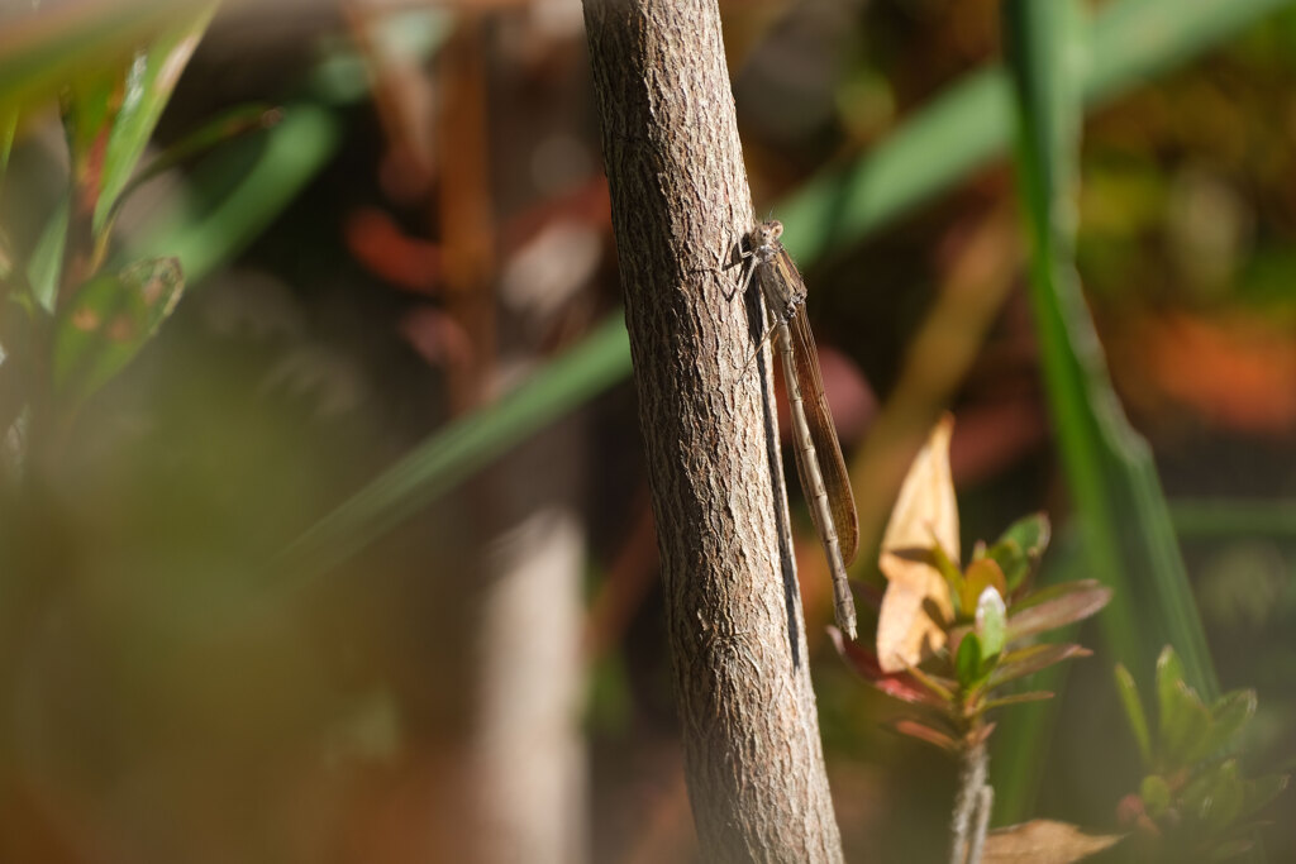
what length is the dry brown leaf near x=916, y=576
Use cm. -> 2.1cm
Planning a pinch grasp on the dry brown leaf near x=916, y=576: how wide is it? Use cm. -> 0.6cm
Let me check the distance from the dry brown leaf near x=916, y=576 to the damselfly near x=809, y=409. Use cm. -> 2.5cm
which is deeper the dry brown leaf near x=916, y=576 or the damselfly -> the damselfly
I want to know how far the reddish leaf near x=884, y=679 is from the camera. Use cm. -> 10.3cm
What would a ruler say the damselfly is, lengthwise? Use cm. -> 4.0cm
